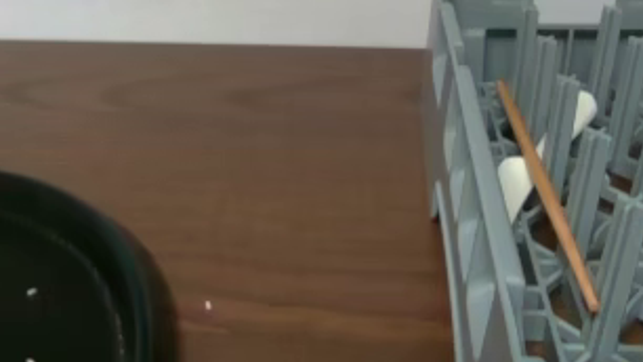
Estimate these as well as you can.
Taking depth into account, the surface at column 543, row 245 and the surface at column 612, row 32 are 19.2 centimetres apart.
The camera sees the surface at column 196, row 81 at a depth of 57.2 centimetres.
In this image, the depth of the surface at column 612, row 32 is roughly 47.0 centimetres.
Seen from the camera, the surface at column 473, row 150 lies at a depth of 27.6 centimetres.
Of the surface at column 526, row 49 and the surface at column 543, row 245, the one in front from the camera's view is the surface at column 543, row 245.
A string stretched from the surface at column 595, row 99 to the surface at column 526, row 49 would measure 5.9 centimetres.
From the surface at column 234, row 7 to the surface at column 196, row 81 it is 8.7 centimetres.
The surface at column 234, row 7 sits 61.1 centimetres from the camera.
